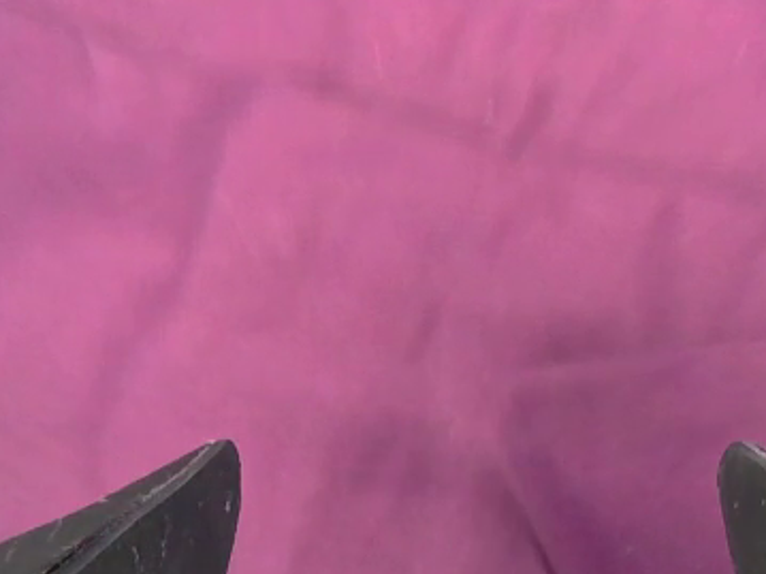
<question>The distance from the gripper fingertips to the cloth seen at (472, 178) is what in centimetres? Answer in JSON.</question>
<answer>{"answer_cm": 10.2}</answer>
